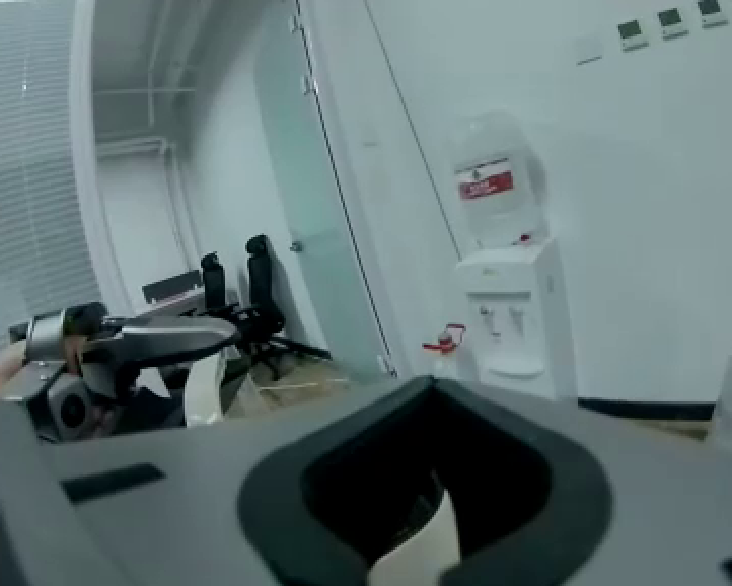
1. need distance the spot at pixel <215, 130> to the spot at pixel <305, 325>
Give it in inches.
Approximately 82 inches.
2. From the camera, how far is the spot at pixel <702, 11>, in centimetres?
Estimated at 27 centimetres.
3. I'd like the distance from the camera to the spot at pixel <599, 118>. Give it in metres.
Roughly 0.64 metres from the viewpoint.
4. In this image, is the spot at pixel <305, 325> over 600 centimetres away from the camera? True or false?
False
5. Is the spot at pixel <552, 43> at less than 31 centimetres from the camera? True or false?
False
